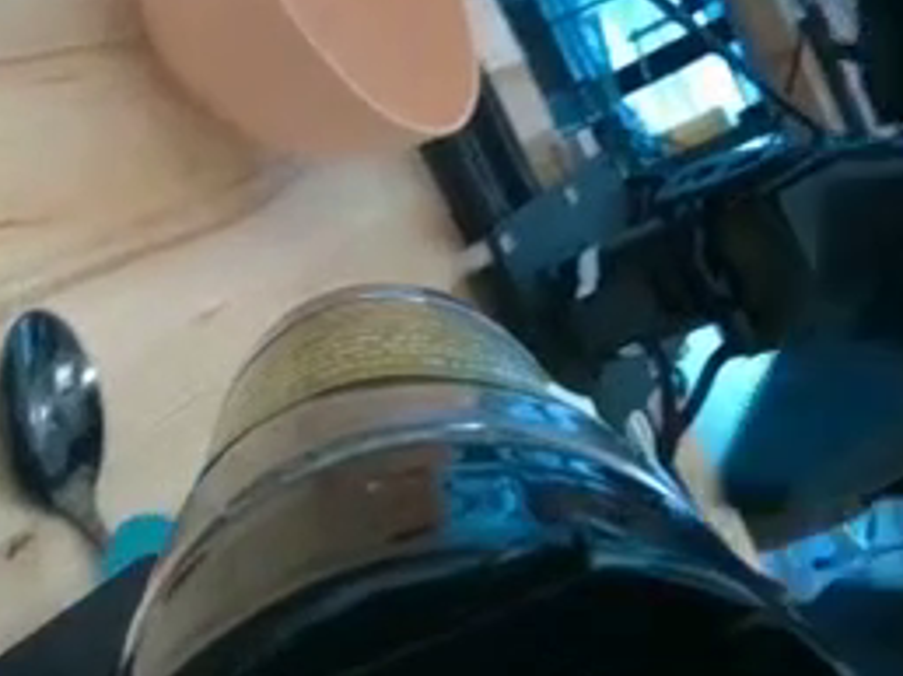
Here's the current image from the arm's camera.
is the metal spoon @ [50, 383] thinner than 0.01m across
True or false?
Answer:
false
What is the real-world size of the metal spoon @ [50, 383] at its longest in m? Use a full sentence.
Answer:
Measured along its longest side, the metal spoon @ [50, 383] is about 0.05m.
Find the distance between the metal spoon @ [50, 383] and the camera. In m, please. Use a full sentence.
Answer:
The z-distance from the camera to the metal spoon @ [50, 383] is 0.29m.
